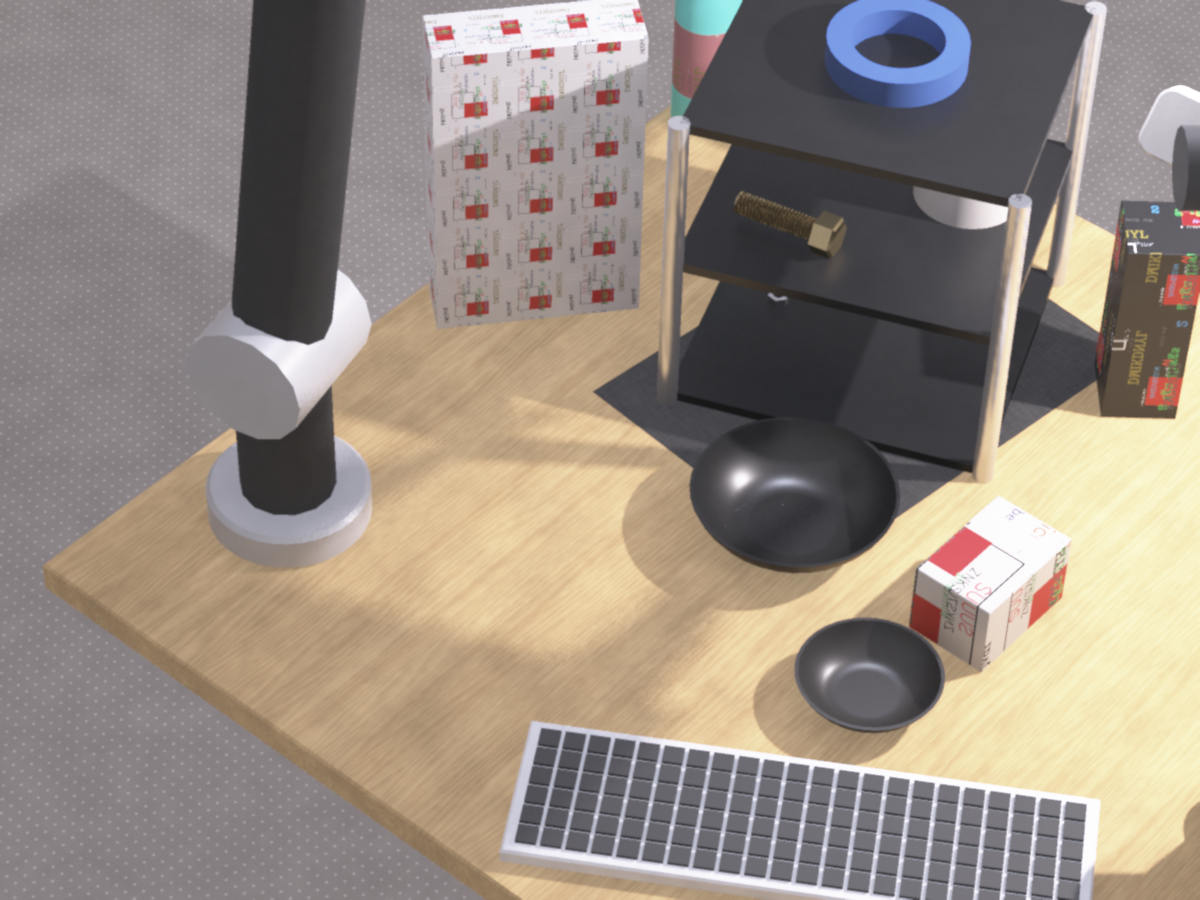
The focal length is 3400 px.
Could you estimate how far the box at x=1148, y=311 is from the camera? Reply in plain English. I'd say 9.1 ft.
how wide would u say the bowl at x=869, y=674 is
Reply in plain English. Close to 0.4 ft.
